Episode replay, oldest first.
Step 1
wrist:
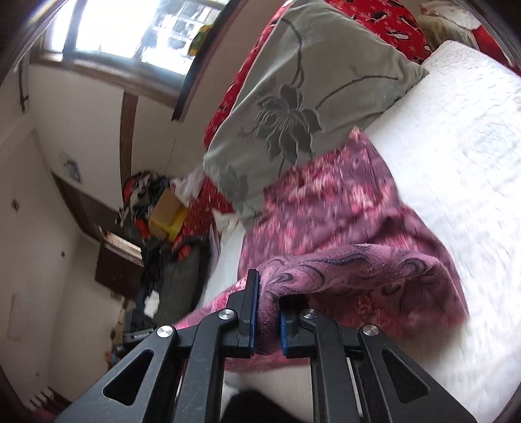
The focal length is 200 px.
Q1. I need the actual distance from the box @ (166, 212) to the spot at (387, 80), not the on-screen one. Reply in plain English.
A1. They're about 116.8 cm apart.

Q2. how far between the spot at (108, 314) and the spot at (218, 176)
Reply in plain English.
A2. My estimate is 354.5 cm.

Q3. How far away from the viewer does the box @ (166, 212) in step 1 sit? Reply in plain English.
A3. About 107.8 cm from the camera.

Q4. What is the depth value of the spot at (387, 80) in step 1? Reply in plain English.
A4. 23.9 cm.

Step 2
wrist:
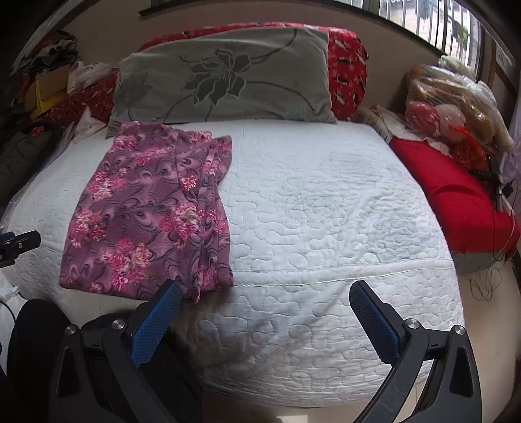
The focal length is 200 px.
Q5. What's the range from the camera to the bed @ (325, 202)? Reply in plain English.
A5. It's about 27.0 cm away.

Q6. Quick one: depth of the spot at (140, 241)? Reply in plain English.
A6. Estimated at 18.6 cm.

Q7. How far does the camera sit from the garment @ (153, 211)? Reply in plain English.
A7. The garment @ (153, 211) sits about 20.6 cm away.

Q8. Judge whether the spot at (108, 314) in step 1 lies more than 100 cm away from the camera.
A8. yes

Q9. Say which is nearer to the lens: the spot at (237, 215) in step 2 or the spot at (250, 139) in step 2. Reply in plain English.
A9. I'd say the spot at (237, 215) in step 2.

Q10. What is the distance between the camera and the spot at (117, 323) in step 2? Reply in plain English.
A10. 6.0 cm, roughly.

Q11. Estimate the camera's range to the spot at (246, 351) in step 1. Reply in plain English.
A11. Somewhere near 6.3 cm.

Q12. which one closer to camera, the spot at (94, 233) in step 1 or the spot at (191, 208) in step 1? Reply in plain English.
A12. the spot at (191, 208) in step 1

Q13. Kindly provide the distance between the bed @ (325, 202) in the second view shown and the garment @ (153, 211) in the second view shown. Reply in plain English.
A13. Roughly 22.4 cm in a straight line.

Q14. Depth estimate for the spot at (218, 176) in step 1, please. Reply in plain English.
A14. I'd estimate 59.6 cm.

